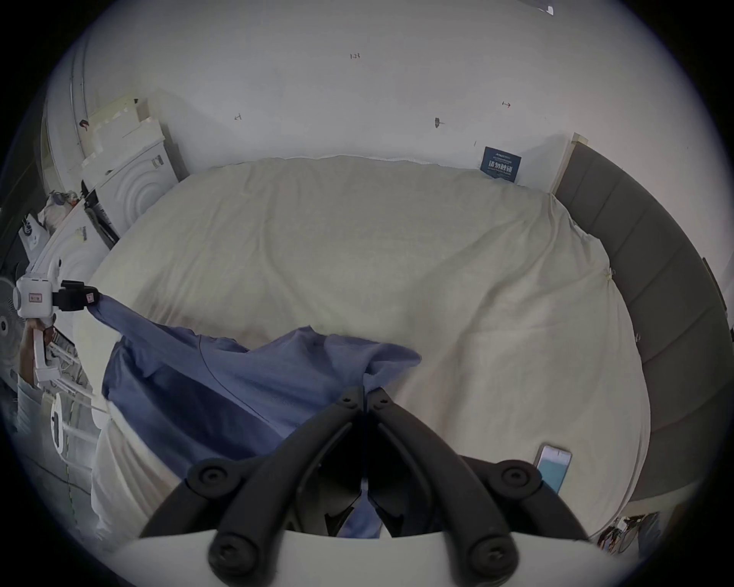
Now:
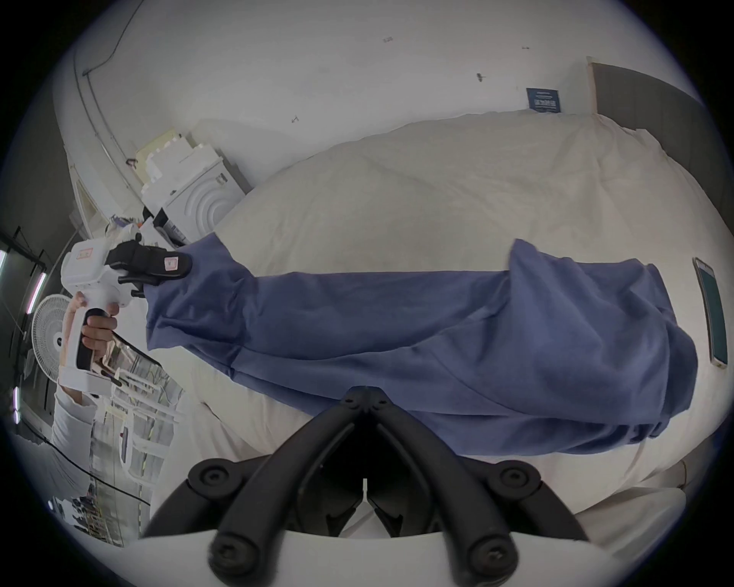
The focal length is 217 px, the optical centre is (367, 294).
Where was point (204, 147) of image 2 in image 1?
[151, 122]
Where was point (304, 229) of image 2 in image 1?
[179, 297]
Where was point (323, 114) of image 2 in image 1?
[266, 119]
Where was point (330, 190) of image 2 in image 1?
[215, 248]
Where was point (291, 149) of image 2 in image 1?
[228, 146]
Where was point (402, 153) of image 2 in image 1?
[294, 215]
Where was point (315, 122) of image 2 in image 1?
[256, 126]
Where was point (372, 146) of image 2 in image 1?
[284, 184]
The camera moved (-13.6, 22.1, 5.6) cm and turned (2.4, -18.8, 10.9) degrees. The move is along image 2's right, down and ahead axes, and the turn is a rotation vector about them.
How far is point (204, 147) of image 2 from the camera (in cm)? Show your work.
Match in image 1: (151, 122)
Lens distortion: too large to triangulate
Depth ≈ 98.1 cm
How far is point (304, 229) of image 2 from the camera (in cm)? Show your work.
Match in image 1: (179, 297)
Lens distortion: too large to triangulate
Depth ≈ 41.4 cm
